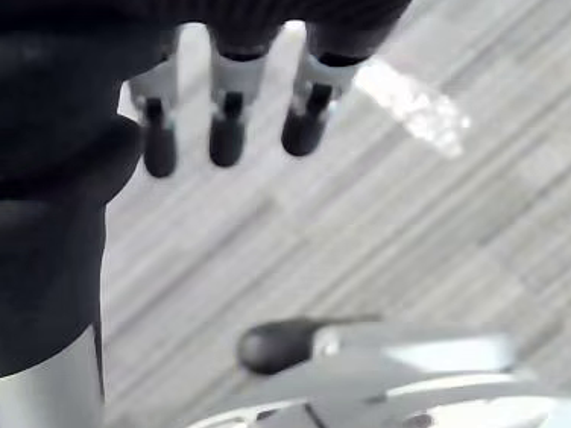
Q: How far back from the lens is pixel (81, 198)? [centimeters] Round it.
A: 5
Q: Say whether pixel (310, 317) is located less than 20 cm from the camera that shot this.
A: nope
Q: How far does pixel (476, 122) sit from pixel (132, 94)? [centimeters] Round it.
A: 53
